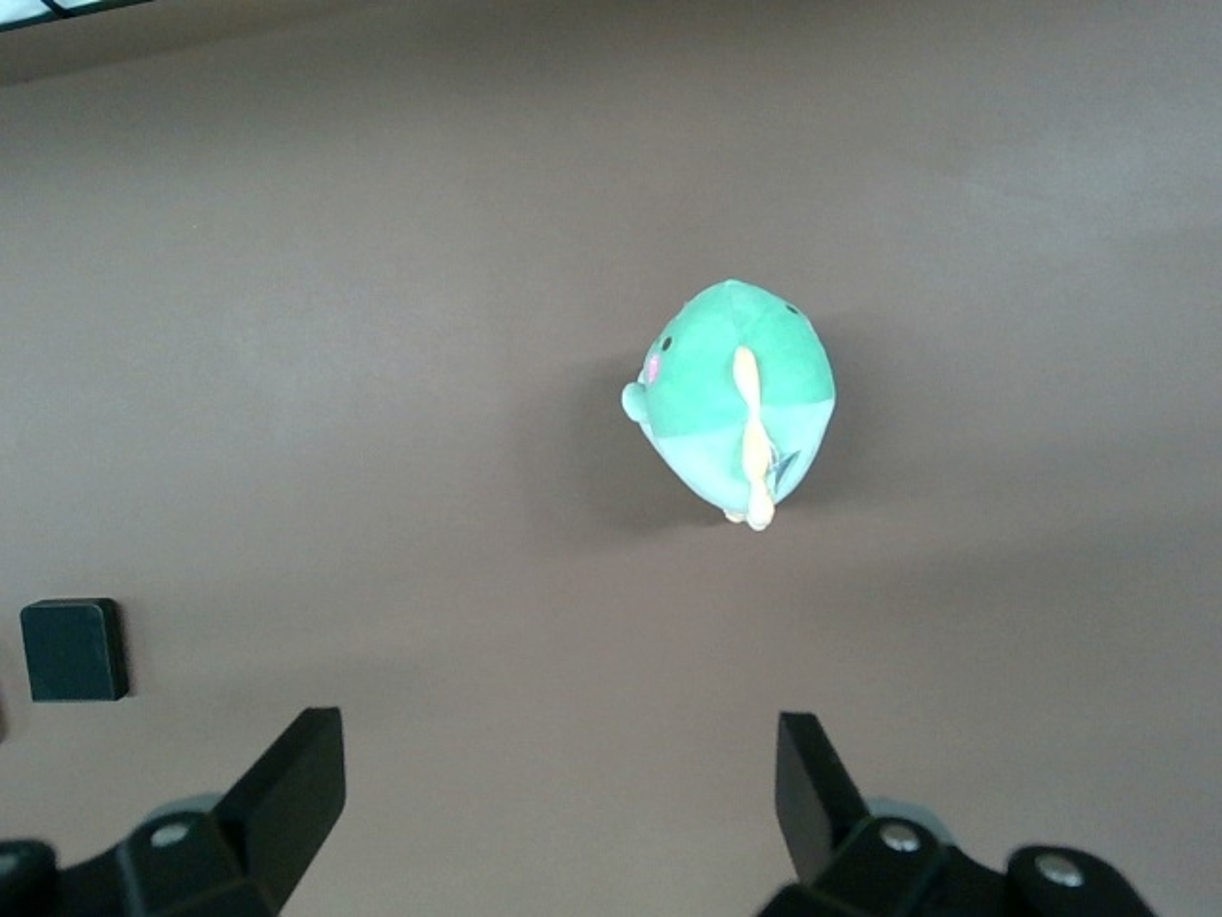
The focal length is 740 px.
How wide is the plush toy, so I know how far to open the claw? Approximately 105 millimeters.
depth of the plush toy Approximately 372 millimeters.
